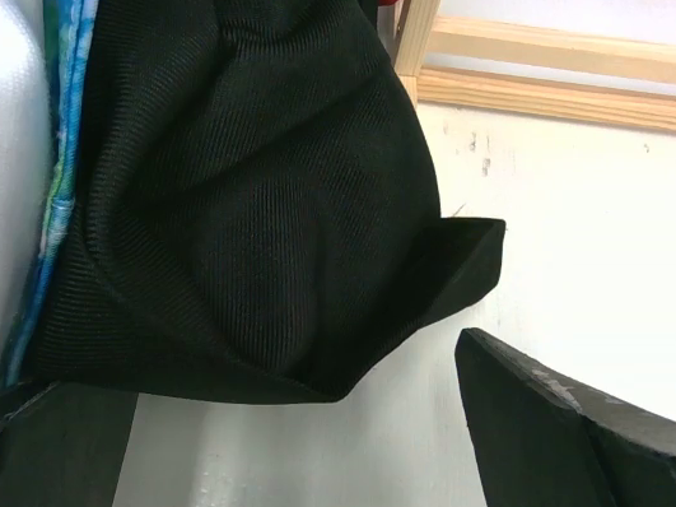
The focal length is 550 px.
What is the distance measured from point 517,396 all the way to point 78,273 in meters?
0.086

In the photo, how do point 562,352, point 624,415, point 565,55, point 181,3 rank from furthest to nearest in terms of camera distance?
point 565,55
point 562,352
point 181,3
point 624,415

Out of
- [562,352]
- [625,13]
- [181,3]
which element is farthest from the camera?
[625,13]

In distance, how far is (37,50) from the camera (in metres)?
0.093

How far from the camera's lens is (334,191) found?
14.7 centimetres

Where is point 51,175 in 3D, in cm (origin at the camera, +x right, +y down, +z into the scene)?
(-5.2, -1.4, 9.8)

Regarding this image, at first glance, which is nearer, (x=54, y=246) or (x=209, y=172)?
(x=54, y=246)

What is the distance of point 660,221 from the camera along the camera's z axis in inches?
10.66

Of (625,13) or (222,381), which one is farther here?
(625,13)

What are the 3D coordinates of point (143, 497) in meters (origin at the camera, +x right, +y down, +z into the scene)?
(-0.067, 0.084, 0.182)

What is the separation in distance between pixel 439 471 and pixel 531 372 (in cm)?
10.5

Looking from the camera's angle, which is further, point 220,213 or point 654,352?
point 654,352

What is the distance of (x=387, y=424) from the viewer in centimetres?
20.5

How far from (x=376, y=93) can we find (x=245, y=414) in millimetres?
123

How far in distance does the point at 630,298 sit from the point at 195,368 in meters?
0.206

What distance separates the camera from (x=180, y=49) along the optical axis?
109 millimetres

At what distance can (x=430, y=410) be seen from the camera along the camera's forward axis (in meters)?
0.210

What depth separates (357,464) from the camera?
0.645 feet

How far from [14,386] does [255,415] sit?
114 mm

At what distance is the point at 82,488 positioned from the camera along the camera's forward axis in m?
0.103

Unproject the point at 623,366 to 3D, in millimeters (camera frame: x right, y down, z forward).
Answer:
(116, 46, 229)

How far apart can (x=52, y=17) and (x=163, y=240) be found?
0.045m

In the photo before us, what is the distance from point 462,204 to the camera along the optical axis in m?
0.263
